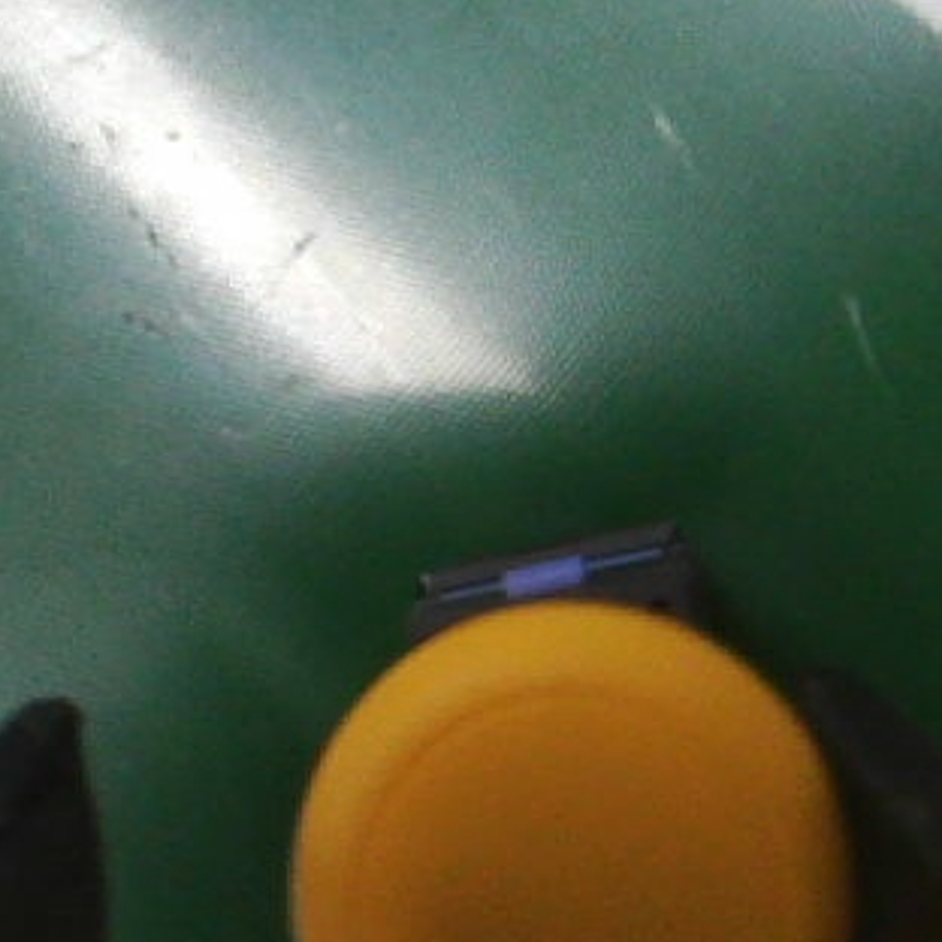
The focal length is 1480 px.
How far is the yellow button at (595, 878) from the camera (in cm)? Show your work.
True size ≈ 3.6 cm
Edge pixels: (297, 878), (846, 878)
Size in pixels = 846 − 297 = 549 px
Distance from the camera = focal length × true size / size in pixels = 1480 × 3.6 / 549 = 9.7 cm
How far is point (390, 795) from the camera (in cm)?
9.9
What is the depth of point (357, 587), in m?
0.17
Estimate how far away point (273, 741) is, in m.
0.17
